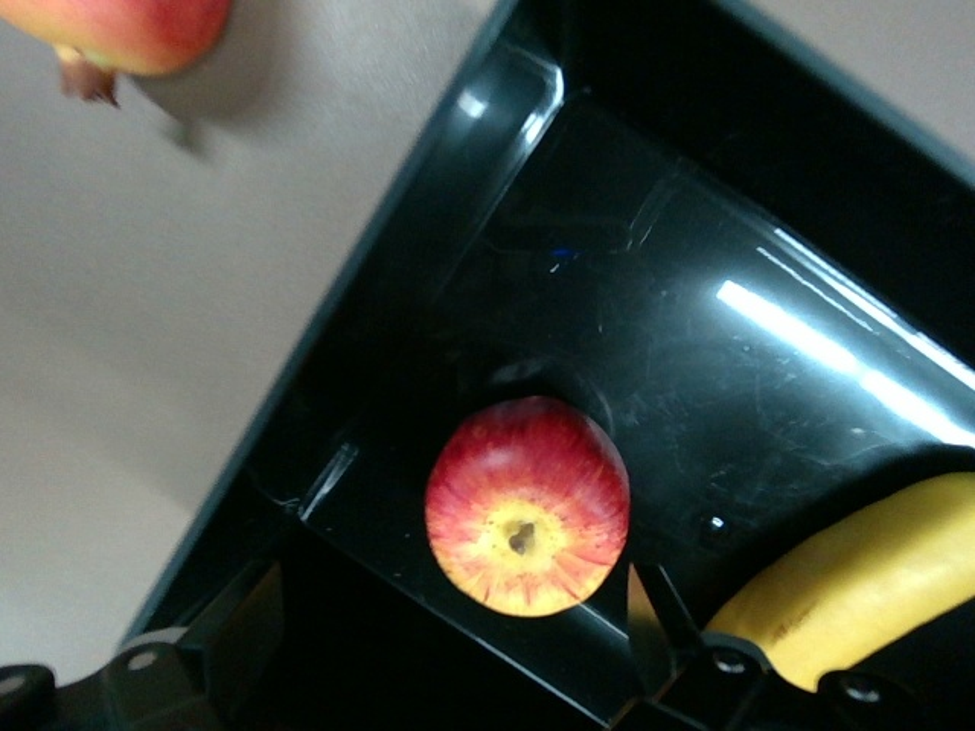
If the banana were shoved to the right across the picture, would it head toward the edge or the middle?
the edge

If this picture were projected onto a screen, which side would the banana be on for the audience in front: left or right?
right

